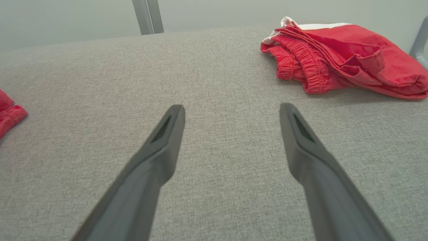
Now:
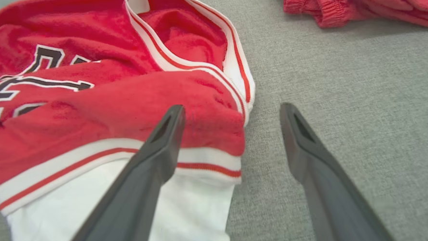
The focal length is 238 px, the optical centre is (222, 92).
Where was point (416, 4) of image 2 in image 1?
[384, 81]
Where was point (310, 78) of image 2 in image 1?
hidden
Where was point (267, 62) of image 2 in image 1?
[261, 122]
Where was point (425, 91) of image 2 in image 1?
[391, 156]
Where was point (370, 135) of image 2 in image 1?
hidden
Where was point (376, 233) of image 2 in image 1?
on the gripper
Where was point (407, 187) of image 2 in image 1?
hidden
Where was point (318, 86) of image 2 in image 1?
hidden
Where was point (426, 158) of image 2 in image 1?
[388, 215]
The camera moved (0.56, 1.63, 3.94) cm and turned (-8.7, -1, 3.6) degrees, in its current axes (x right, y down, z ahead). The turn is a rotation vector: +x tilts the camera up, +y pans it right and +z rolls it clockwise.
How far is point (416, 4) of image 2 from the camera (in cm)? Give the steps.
In image 1: (384, 81)
Lens distortion: too large to triangulate
Estimated depth ≈ 19.8 cm
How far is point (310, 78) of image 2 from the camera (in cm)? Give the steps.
In image 1: hidden, so can't triangulate
Estimated depth ≈ 19.1 cm
